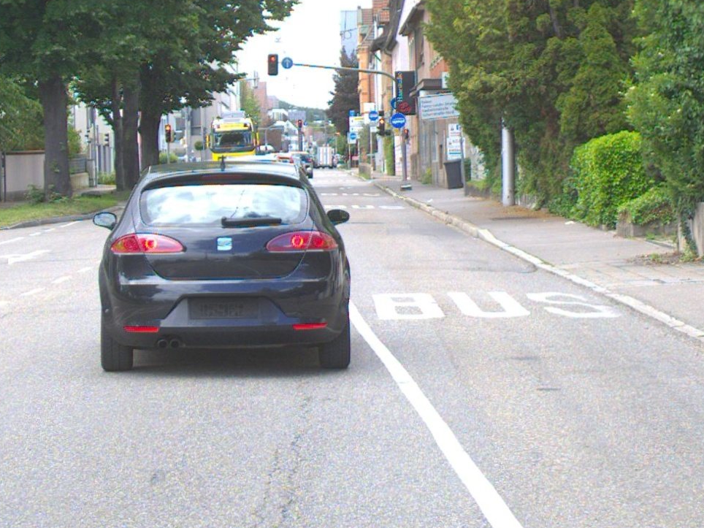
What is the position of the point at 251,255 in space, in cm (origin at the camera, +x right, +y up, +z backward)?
(-65, 6, -1622)

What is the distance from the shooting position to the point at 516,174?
65.4 meters

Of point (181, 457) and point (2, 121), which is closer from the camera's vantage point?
point (181, 457)

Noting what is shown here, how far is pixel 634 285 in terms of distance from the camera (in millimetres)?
25783

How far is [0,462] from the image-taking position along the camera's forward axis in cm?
1157

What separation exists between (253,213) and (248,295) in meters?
0.52

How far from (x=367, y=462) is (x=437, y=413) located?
2.29 meters

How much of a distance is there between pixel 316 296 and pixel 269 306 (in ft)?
1.07

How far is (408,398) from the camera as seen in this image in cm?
1469

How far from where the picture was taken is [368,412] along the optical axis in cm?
1389

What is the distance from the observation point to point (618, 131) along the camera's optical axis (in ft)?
142

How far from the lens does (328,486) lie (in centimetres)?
1089

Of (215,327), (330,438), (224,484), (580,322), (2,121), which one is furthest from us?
(2,121)

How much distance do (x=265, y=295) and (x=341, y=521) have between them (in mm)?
6570

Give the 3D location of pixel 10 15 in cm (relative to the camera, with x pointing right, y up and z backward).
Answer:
(-956, 689, -6964)

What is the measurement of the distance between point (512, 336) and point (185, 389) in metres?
4.78

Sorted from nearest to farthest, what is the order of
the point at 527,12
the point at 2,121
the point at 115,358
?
the point at 115,358
the point at 527,12
the point at 2,121

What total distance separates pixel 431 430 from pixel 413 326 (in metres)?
7.45

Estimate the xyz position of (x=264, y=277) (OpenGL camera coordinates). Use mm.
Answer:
(-567, -84, -16273)

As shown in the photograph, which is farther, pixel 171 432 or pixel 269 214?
pixel 269 214

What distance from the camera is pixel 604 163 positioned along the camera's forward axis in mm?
44914

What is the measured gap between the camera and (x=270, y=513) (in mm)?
9949

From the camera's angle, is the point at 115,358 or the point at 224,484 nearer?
the point at 224,484
